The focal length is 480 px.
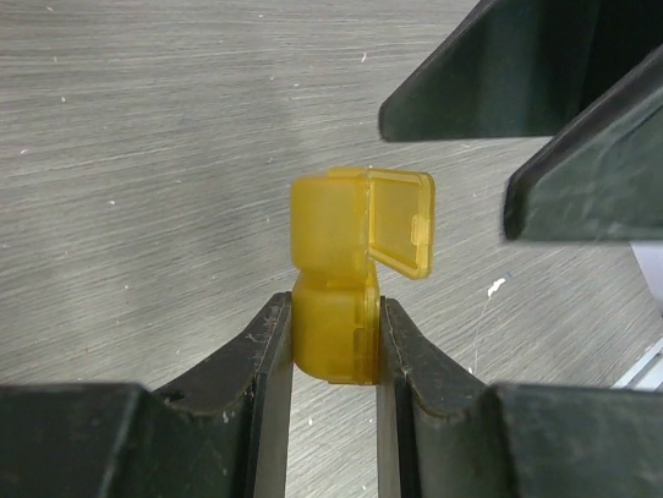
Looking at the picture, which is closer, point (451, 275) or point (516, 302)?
point (451, 275)

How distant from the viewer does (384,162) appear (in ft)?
1.381

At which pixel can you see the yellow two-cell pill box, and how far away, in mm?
(335, 263), 122 mm

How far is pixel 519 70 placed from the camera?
0.529ft

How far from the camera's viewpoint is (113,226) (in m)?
0.289

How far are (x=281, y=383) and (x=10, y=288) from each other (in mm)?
217

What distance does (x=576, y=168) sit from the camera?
79mm

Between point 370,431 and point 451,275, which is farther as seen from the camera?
point 451,275

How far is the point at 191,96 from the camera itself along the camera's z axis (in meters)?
0.340

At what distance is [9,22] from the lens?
0.290 meters

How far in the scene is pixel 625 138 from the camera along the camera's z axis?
78 mm

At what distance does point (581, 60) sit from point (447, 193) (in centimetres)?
28.8

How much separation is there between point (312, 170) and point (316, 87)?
7.8 cm

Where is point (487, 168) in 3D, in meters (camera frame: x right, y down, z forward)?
(0.162, -0.084, 0.494)

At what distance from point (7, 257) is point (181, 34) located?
0.196 metres

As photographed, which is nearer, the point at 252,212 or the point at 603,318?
the point at 252,212

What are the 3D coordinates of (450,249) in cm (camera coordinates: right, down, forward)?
(10.8, 0.0, 43.3)

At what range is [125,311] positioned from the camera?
0.279 meters
